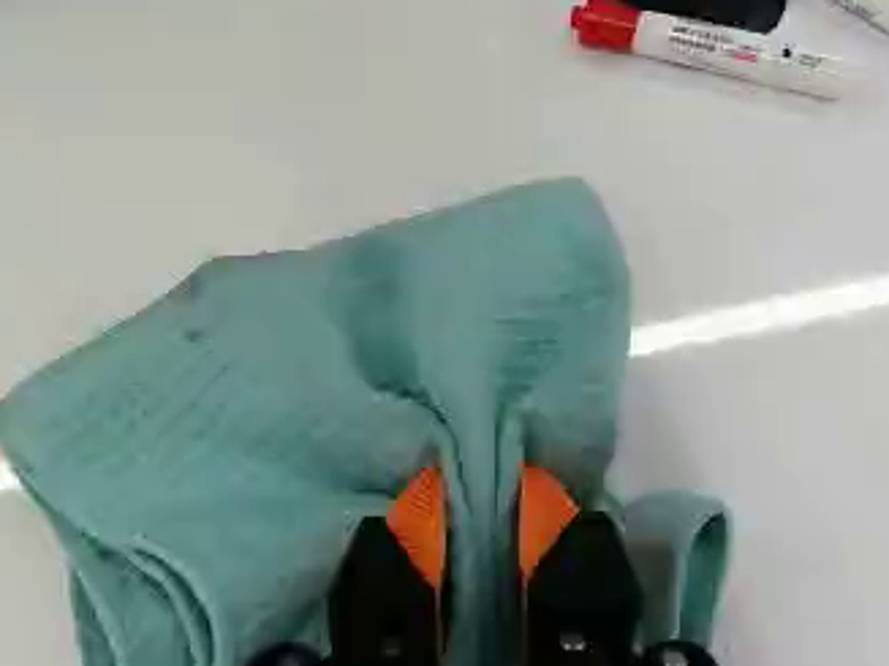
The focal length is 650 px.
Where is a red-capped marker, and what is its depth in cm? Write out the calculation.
Location: (604, 25)
Edge pixels: (571, 16), (847, 77)
Span in pixels = √((847 − 571)² + (77 − 16)²) = 283 px
True span ≈ 11.8 cm
Depth = focal length × true span ÷ span in pixels = 650 × 11.8 ÷ 283 = 27.1 cm
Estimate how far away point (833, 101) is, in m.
0.276
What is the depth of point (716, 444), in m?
0.222
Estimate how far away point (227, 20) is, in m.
0.297
